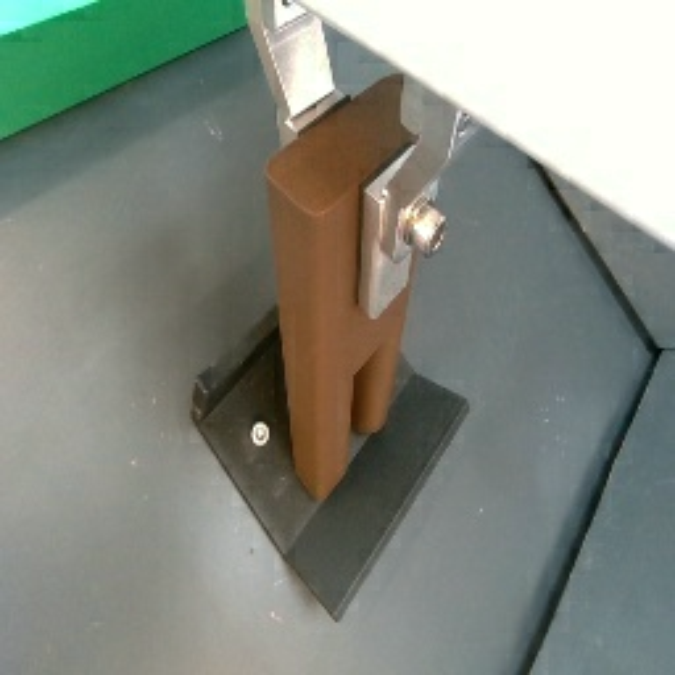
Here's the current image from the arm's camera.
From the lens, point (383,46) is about 8.0 cm away.
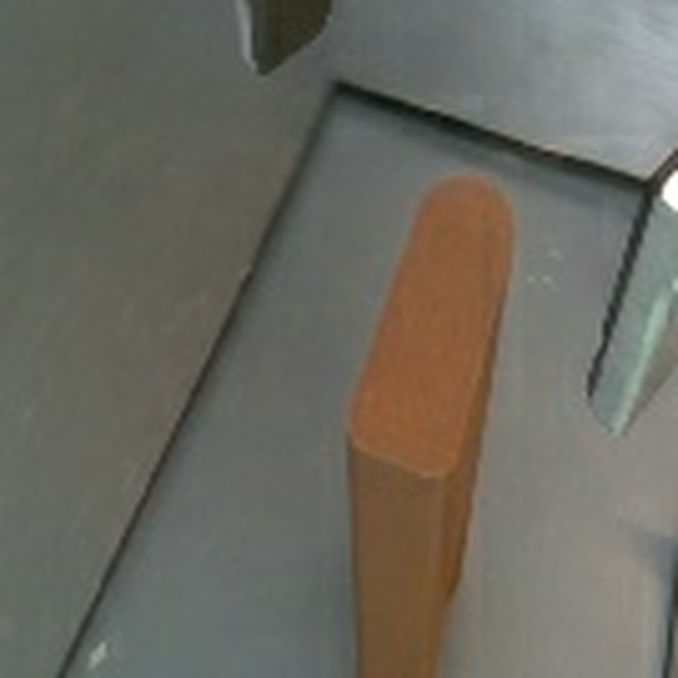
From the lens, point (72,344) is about 30.4 cm away.
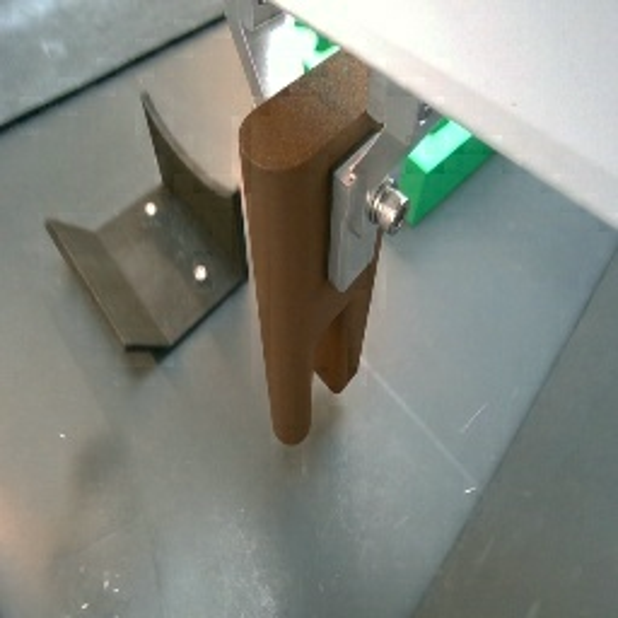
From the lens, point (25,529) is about 22.8 cm away.
